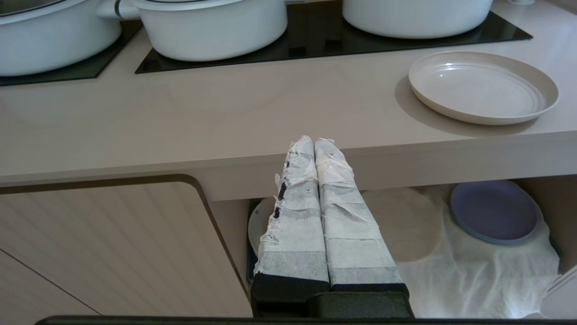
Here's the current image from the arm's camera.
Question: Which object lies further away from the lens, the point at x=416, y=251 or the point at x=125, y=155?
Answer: the point at x=416, y=251

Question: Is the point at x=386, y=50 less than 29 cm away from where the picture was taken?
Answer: no

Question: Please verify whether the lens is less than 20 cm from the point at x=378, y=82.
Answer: no

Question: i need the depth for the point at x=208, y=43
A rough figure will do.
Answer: ~57 cm

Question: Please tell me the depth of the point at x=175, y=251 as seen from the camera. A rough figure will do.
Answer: ~57 cm

